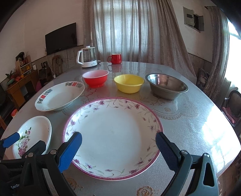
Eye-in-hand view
Looking at this photo, what's the depth of the larger pink-rimmed floral plate at pixel [113, 135], in cm? 18.7 centimetres
Identify whichever of the red bowl at pixel [95, 79] and the point at [110, 28] lies farther from the camera. the point at [110, 28]
Guess how far the steel bowl at pixel [166, 86] is from the lens. (Unit: cm) 34.9 centimetres
Report the depth value at the point at [93, 132]. (Unit: cm) 19.3 centimetres
